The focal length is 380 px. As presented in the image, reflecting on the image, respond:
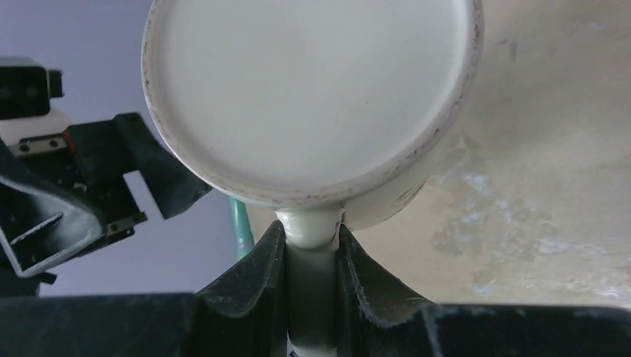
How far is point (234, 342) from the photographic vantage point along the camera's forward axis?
0.047 metres

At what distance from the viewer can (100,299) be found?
3.3cm

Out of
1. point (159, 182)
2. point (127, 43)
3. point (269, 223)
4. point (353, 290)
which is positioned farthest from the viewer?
point (127, 43)

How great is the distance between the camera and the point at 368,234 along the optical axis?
47.1cm

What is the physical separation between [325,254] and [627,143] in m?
0.225

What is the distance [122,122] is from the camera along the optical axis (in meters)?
0.329

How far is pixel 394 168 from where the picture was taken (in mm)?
97

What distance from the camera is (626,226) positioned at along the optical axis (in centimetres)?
24.0

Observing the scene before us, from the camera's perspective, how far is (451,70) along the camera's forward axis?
9.9 centimetres

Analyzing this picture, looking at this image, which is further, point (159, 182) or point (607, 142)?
point (159, 182)

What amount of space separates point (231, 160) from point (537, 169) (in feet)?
0.850

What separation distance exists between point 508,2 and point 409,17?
0.736 feet

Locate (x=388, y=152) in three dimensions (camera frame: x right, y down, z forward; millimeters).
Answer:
(19, -7, 98)

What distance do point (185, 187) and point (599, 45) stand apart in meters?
0.302

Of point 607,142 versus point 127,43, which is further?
point 127,43

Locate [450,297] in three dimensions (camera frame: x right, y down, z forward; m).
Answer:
(0.135, 0.119, 0.377)

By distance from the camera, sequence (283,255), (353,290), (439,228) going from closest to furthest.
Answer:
(353,290), (283,255), (439,228)

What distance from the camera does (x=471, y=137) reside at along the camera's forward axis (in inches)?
12.73

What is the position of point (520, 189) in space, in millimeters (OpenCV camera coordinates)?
(160, 9, 295)

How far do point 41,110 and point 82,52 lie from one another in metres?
0.547

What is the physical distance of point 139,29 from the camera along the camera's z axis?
0.818m

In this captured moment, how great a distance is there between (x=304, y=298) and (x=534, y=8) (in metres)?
0.262

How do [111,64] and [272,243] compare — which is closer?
[272,243]
